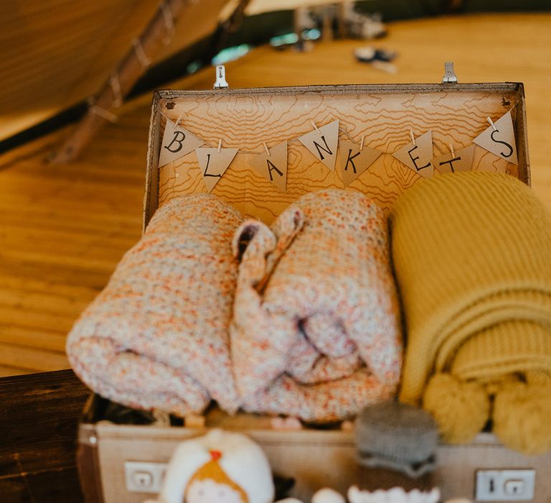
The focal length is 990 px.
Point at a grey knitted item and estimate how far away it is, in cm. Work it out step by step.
Pixel: (397, 437)
Endpoints: (356, 424), (435, 450)
Size in the image = √((435 - 356)² + (450 - 424)²) = 83 px
Physical size ≈ 9.8 cm
Depth = focal length · physical size / size in the image = 990 · 9.8 / 83 = 116.9 cm
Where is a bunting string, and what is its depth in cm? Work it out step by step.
Pixel: (331, 147)
Endpoints: (161, 153), (514, 147)
Size in the image = √((514 - 161)² + (153 - 147)²) = 353 px
Physical size ≈ 58.3 cm
Depth = focal length · physical size / size in the image = 990 · 58.3 / 353 = 163.5 cm
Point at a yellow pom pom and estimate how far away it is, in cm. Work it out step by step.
Pixel: (456, 407)
Endpoints: (432, 376), (477, 432)
Size in the image = √((477 - 432)² + (432 - 376)²) = 72 px
Physical size ≈ 8.6 cm
Depth = focal length · physical size / size in the image = 990 · 8.6 / 72 = 118.2 cm
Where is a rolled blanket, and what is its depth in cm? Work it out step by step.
Pixel: (316, 310)
Endpoints: (308, 420), (325, 192)
Size in the image = √((325 - 308)² + (420 - 192)²) = 229 px
Physical size ≈ 29.2 cm
Depth = focal length · physical size / size in the image = 990 · 29.2 / 229 = 126.2 cm
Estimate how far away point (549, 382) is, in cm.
119.7
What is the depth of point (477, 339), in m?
1.225
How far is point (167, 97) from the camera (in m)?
1.669
